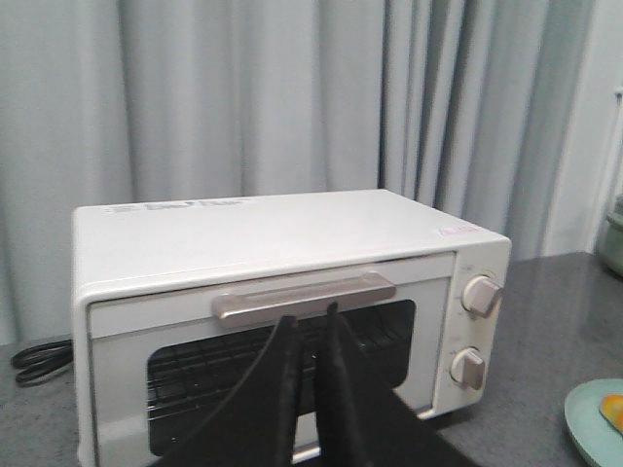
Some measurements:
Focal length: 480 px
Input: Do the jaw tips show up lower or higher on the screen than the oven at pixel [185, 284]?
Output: The jaw tips are lower in the picture.
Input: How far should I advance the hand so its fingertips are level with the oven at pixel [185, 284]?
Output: Still 17.5 centimetres.
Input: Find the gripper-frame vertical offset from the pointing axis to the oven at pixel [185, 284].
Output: Go 7.8 centimetres down.
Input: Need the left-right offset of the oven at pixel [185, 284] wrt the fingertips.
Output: Something like 7.8 centimetres to the left.
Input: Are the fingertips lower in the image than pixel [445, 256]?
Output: Yes.
